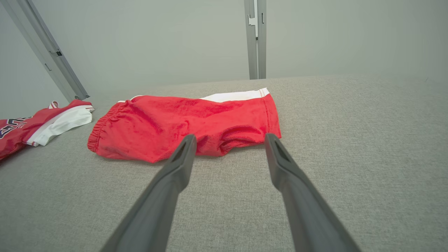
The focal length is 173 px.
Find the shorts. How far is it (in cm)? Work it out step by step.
Location: (181, 119)
Opposite edges: (91, 132), (279, 120)
Size in the image = sqrt((279 - 91)^2 + (132 - 120)^2) = 188 px
Real size ≈ 31.1 cm
Depth = focal length * real size / size in the image = 173 * 31.1 / 188 = 28.6 cm
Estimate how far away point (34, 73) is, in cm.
74.2
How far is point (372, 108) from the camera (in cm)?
29.8
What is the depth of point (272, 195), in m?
0.202
